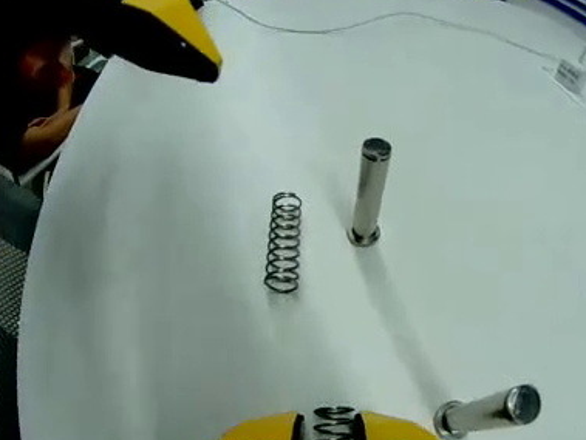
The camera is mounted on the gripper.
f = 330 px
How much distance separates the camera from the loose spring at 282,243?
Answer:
16.2cm.
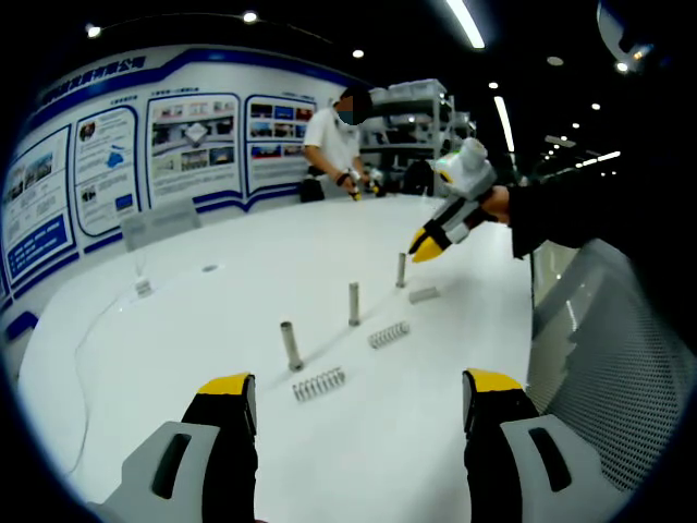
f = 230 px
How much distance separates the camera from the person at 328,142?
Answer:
136.0cm.
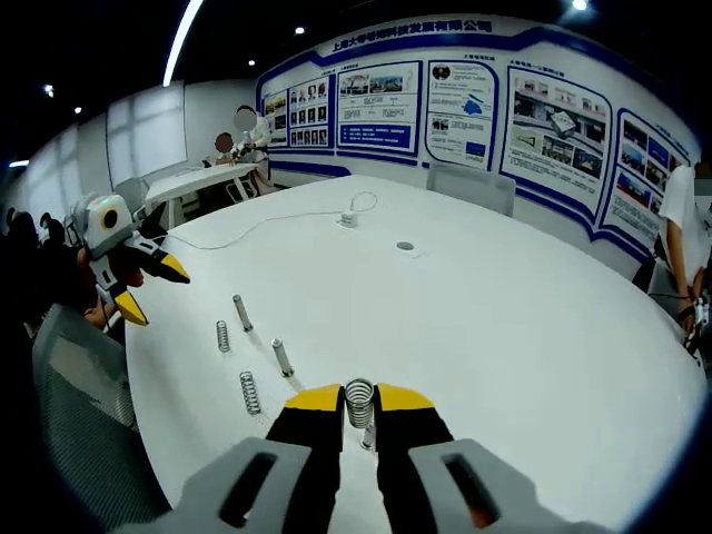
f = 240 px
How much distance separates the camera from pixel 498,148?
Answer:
152.8cm.
